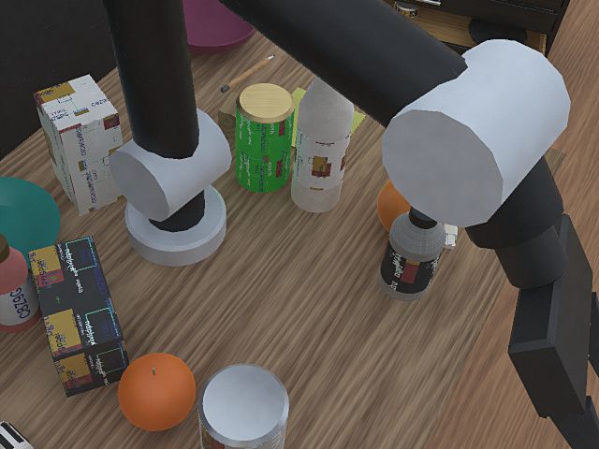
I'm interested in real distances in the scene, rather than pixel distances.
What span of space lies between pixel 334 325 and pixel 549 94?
0.390 meters

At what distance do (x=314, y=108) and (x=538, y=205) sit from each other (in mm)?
345

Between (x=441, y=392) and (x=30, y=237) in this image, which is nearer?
(x=441, y=392)

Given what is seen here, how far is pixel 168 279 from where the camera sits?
79.4cm

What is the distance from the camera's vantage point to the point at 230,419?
580mm

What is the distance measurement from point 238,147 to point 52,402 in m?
0.341

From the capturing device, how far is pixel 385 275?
0.788m

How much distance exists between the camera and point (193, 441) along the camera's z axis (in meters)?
0.680

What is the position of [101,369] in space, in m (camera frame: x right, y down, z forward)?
(-0.186, 0.136, 0.684)

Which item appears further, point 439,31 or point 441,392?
point 439,31

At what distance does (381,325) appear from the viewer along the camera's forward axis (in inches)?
30.51

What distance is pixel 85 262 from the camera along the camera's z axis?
2.315ft

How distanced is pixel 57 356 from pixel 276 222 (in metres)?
0.309

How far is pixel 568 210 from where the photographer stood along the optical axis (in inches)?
82.57

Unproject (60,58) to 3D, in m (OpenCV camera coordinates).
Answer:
(-0.371, -0.258, 1.130)

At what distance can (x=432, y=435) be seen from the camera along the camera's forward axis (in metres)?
1.628

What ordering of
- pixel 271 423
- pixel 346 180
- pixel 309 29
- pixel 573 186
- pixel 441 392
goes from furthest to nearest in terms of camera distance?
pixel 573 186
pixel 346 180
pixel 441 392
pixel 271 423
pixel 309 29
